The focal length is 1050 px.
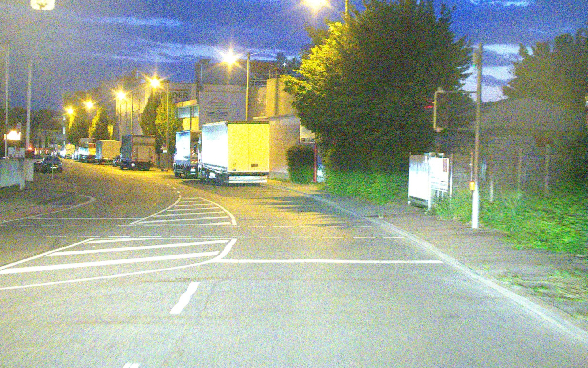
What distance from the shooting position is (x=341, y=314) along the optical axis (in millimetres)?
11427

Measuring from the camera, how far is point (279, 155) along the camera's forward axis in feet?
208

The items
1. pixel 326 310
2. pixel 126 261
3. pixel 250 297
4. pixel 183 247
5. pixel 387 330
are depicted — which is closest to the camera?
pixel 387 330

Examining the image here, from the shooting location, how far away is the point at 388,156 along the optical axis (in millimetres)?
39921

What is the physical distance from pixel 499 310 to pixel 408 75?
27050 mm

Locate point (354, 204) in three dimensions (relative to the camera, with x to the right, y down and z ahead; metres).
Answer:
(2.45, 0.93, 40.95)

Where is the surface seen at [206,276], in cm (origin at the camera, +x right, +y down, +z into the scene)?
(-124, 138, 1525)

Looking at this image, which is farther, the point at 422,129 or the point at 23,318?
the point at 422,129

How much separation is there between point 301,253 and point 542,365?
11.1 metres

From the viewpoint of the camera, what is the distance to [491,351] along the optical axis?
913 cm

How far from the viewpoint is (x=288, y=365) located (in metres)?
8.28

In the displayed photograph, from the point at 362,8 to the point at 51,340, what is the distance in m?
32.4

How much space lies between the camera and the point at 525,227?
21.1m

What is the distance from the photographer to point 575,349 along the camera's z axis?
9269 mm

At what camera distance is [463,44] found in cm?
4033

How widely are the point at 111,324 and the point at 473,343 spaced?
3.56m

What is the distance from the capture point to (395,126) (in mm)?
39006

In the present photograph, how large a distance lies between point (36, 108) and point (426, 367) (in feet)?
208

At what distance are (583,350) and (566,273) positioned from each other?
219 inches

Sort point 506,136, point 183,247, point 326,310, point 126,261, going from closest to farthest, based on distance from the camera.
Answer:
point 326,310 → point 126,261 → point 183,247 → point 506,136

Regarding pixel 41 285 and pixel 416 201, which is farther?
pixel 416 201

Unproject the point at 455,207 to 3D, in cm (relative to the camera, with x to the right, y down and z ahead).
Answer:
(473, 77, 3037)

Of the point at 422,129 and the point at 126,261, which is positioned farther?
the point at 422,129
